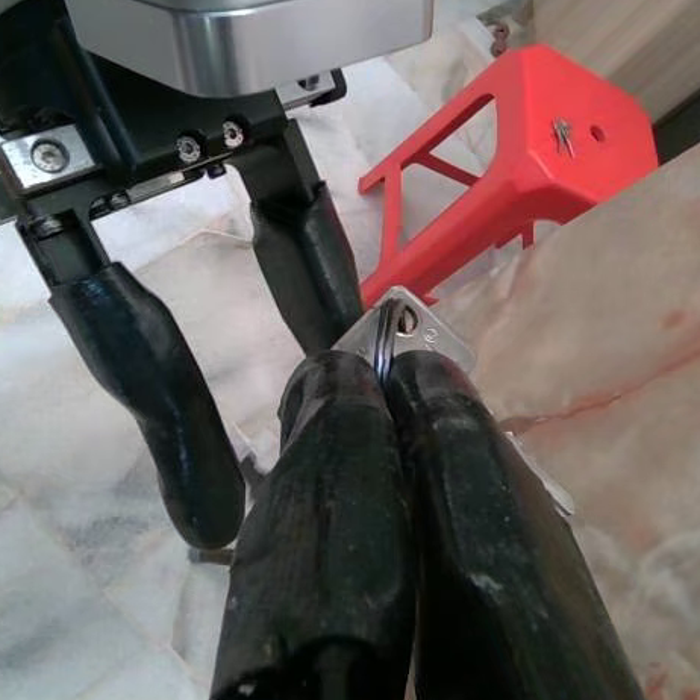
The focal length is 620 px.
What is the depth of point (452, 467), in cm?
6.4
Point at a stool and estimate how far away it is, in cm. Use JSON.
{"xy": [573, 146], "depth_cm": 81.8}
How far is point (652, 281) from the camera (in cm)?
35.1
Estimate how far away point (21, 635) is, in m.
0.698
